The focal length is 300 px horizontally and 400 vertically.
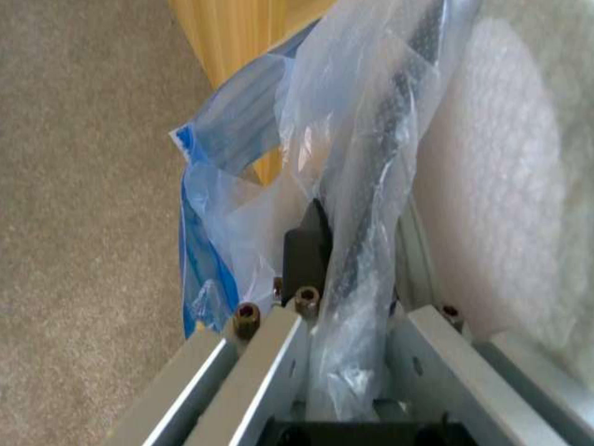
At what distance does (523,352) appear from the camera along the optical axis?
0.078m

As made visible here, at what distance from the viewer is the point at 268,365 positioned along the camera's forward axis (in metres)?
0.074

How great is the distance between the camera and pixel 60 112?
0.476 m

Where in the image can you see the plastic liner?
[365, 186]

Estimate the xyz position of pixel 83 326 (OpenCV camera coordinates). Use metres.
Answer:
(-0.284, 0.103, 0.399)

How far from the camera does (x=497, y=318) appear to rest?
0.094 meters

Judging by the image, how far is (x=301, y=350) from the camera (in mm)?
88

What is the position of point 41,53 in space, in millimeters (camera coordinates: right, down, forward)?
(-427, -212, 502)

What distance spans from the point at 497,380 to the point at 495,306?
1.21 inches

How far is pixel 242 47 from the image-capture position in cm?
35.2

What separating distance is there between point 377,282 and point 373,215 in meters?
0.016

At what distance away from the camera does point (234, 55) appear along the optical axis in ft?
1.257

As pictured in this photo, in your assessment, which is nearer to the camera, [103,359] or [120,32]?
[103,359]

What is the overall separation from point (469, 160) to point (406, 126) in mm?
24

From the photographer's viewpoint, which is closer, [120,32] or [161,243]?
[161,243]

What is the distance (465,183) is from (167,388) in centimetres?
10.2

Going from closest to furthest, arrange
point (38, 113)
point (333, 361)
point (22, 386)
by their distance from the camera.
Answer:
1. point (333, 361)
2. point (22, 386)
3. point (38, 113)

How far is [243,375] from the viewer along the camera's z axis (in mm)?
71
